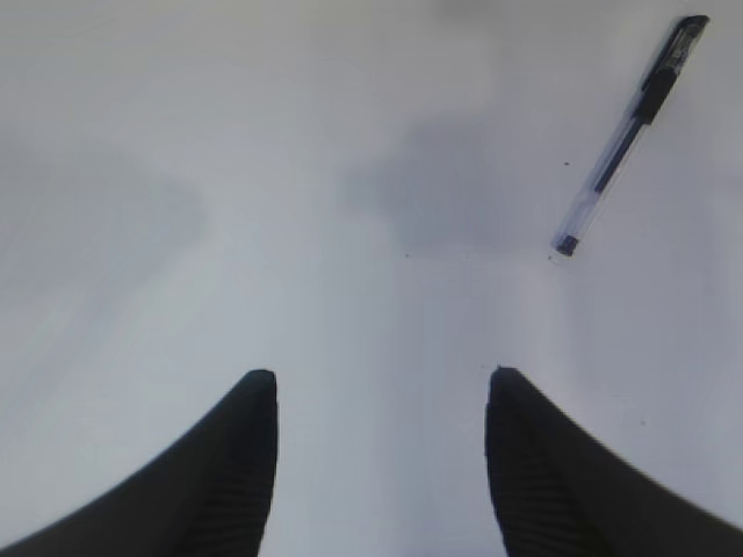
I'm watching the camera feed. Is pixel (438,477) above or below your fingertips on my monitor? below
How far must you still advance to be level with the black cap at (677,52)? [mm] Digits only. 226
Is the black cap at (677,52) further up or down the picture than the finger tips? up
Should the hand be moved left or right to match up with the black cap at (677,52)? right
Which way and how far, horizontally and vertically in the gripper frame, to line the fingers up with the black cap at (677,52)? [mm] right: 159, up: 65
